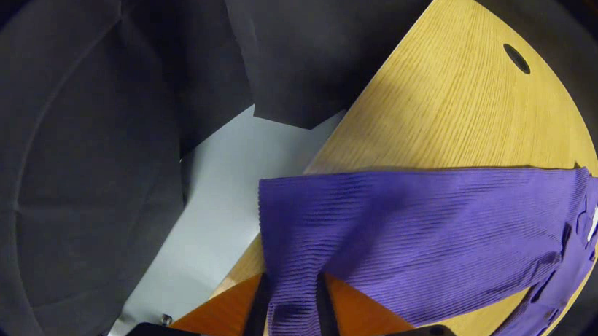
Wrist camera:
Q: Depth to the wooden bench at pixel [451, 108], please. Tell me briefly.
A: The depth of the wooden bench at pixel [451, 108] is 145 mm.
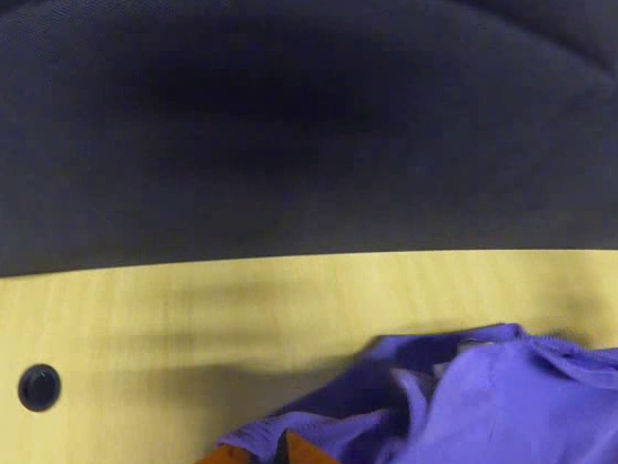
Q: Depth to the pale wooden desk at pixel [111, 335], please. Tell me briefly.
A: The depth of the pale wooden desk at pixel [111, 335] is 295 mm.
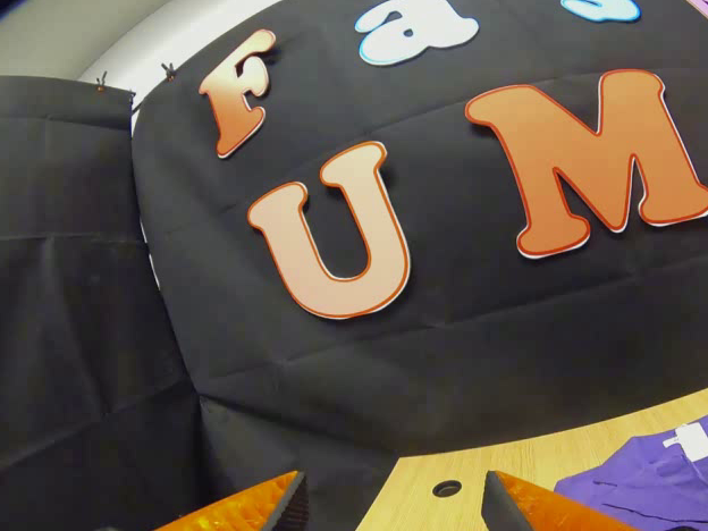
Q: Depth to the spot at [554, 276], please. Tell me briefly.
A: The depth of the spot at [554, 276] is 265 mm.
